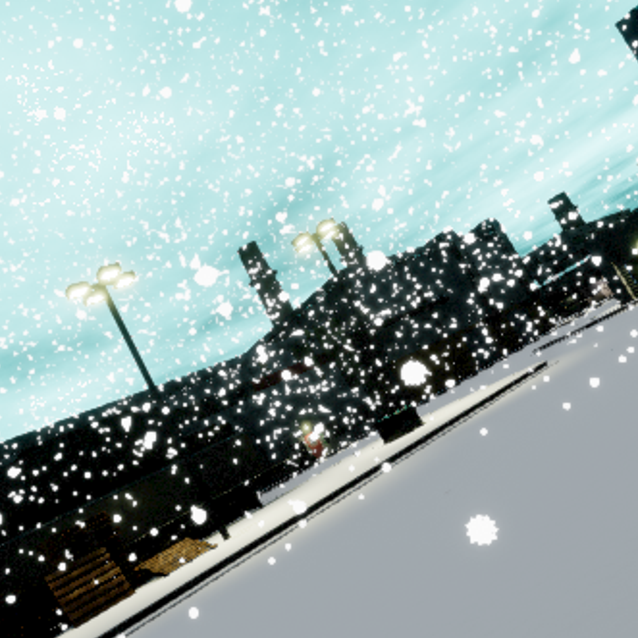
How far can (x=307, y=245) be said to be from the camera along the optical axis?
2917 centimetres

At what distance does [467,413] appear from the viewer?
72.6 feet

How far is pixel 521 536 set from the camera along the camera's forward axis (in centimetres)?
605

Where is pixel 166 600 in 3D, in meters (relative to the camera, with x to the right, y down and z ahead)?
(-3.51, 6.52, 13.48)

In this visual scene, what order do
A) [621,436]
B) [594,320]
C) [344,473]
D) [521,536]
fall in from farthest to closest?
1. [594,320]
2. [344,473]
3. [621,436]
4. [521,536]

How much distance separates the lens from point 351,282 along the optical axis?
6467cm

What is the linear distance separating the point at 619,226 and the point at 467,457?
111 ft

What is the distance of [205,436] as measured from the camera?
3551cm

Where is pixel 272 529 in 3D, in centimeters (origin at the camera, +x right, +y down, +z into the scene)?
(-124, 562, 1579)

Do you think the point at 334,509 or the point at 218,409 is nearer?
the point at 334,509

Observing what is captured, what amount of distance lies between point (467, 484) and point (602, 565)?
18.8ft

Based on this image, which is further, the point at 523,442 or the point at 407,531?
the point at 523,442

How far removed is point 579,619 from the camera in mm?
3869

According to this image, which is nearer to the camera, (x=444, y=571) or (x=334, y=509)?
(x=444, y=571)

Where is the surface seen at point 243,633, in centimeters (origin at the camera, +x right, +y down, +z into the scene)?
(-100, 419, 776)

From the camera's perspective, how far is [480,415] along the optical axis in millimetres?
20523

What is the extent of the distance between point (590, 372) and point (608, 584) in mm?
13628

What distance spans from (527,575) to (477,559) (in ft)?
3.62

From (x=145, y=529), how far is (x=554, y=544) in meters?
24.6

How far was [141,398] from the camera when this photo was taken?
45.7 metres

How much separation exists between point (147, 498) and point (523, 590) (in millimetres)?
25233

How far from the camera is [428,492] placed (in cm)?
1119

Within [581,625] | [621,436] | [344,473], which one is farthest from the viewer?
[344,473]
